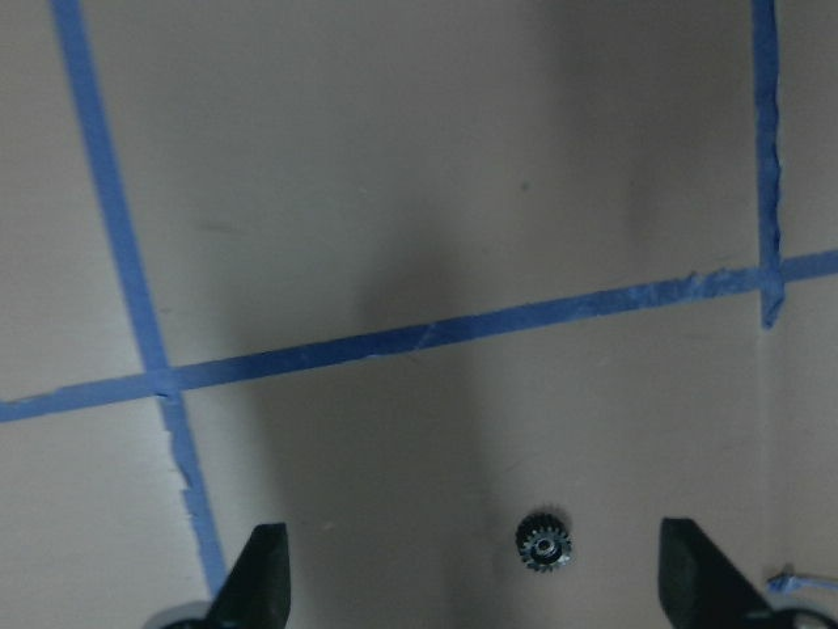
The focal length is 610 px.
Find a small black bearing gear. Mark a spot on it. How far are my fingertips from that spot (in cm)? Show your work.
Where the fingertips would meet: pixel (469, 534), depth ≈ 16.0 cm
Small black bearing gear: pixel (542, 540), depth ≈ 25.5 cm
Ahead = object depth - fingertip depth = 25.5 - 16.0 = 9.5 cm
Right of the fingertips ≈ 3.8 cm
Down from the fingertips ≈ 3.6 cm
Total distance = √(ahead² + right² + down²) = √(9.5² + 3.8² + 3.6²) = 10.8 cm
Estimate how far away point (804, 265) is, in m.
0.241
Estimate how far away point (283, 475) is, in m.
0.250
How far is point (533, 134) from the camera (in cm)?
22.6
